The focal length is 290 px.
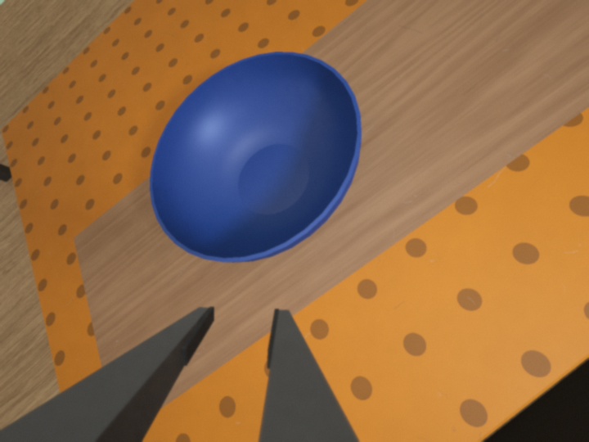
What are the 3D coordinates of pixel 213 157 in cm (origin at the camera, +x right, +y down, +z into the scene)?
(-8.6, -6.7, 30.9)

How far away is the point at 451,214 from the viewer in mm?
231

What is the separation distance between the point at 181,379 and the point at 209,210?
15.6cm

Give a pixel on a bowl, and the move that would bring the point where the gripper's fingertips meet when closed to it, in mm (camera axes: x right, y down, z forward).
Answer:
(256,158), offset (-18, -106, 180)

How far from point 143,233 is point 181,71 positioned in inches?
9.07

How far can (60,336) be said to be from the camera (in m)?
0.329

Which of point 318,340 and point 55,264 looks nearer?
point 318,340

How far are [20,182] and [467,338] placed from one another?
613 mm

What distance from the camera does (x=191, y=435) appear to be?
0.806 feet

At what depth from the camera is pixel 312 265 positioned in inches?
10.05

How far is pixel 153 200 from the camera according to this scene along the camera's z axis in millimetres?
255

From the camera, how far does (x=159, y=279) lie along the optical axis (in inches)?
12.04

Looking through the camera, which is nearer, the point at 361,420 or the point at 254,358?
the point at 361,420

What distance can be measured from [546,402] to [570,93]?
83.6cm

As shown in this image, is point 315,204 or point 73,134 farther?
point 73,134

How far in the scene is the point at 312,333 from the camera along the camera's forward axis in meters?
0.238

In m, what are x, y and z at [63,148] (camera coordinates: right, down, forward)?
(-0.348, -0.109, 0.441)

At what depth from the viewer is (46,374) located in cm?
133.1
